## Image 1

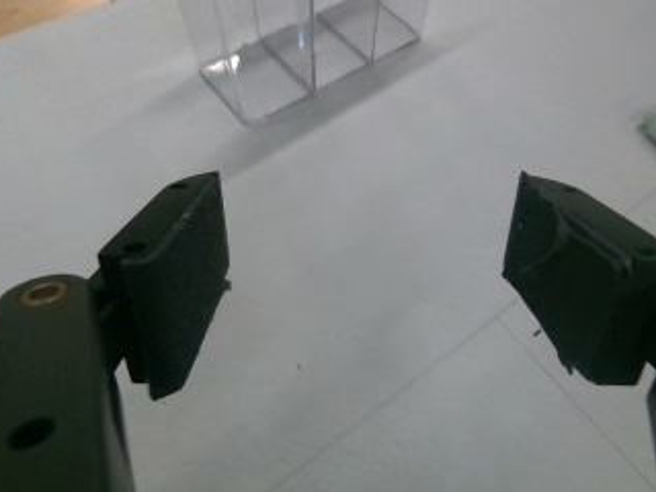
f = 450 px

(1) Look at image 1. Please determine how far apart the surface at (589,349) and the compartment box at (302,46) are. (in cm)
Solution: roughly 19.0 cm
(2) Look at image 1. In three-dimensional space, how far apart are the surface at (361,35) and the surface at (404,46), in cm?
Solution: roughly 4.0 cm
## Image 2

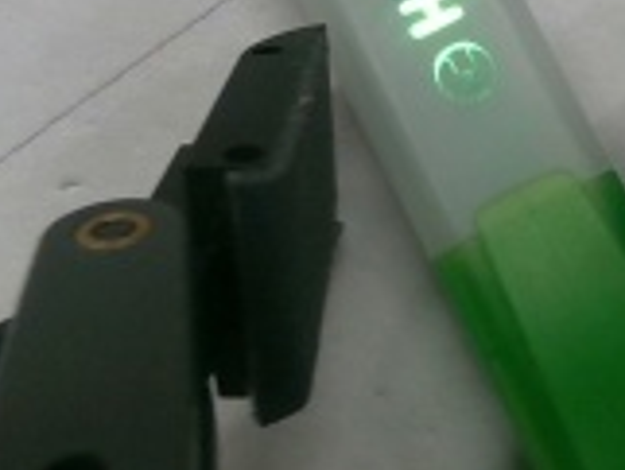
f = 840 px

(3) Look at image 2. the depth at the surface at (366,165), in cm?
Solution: roughly 10.6 cm
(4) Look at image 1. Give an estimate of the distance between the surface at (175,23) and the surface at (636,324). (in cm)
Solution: roughly 29.4 cm
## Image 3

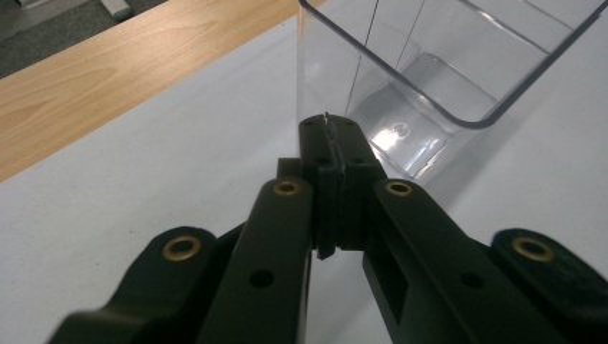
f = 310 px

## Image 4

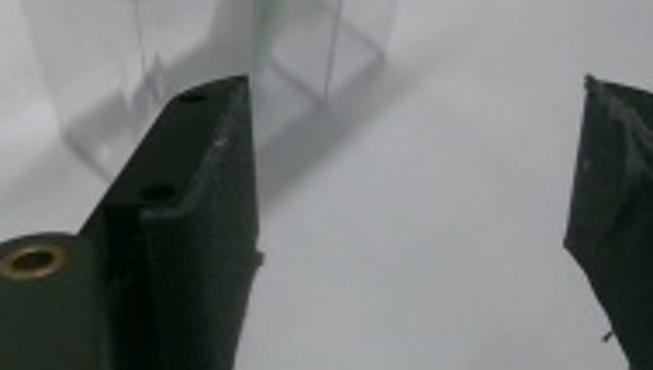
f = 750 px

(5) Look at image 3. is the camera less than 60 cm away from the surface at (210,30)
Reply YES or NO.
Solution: YES
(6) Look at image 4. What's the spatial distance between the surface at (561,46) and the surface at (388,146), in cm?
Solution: roughly 10.6 cm
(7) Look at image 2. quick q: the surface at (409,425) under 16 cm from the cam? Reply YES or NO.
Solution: YES
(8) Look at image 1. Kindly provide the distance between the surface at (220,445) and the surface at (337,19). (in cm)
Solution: roughly 19.9 cm
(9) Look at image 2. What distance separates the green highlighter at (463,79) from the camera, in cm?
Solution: roughly 9.4 cm
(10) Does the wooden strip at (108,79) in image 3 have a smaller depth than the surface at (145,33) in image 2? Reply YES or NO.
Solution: NO
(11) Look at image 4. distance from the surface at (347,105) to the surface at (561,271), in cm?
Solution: roughly 10.5 cm
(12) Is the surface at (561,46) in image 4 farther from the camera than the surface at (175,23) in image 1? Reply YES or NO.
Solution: YES
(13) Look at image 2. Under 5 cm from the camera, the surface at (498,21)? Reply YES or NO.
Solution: NO
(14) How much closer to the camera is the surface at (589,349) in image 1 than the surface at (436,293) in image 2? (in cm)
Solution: 2.2 cm
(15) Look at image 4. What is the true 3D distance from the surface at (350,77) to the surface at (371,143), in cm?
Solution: roughly 3.5 cm
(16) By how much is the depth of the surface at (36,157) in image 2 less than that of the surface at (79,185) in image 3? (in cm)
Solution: 5.2 cm
